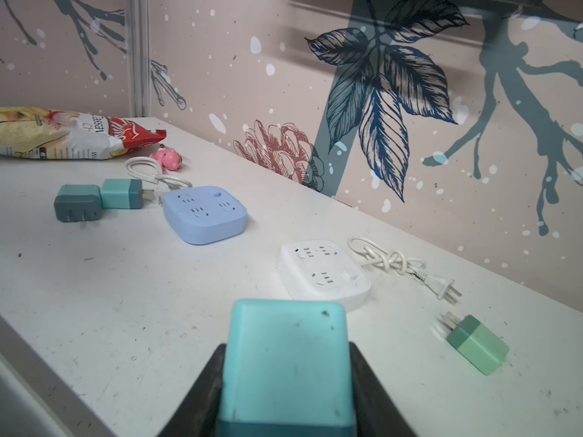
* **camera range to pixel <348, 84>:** 51.0 centimetres
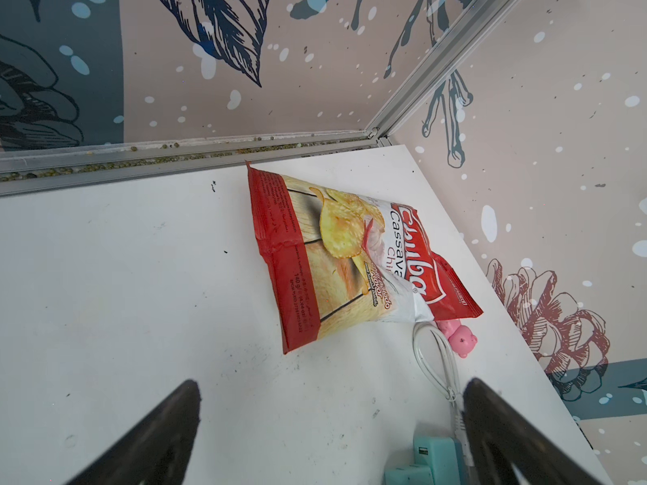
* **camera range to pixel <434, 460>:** 26.1 centimetres
